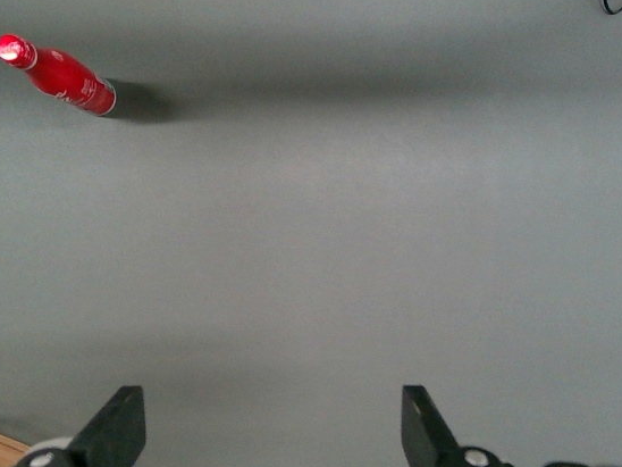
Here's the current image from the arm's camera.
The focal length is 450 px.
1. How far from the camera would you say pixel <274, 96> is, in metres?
It's roughly 0.576m from the lens.
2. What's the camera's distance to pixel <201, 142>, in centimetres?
57.6cm or so.
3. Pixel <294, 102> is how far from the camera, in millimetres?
Around 578mm.
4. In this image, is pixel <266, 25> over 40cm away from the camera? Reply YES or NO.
YES
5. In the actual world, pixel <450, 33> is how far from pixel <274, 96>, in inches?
Close to 9.3in.
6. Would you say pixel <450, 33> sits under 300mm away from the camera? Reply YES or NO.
NO
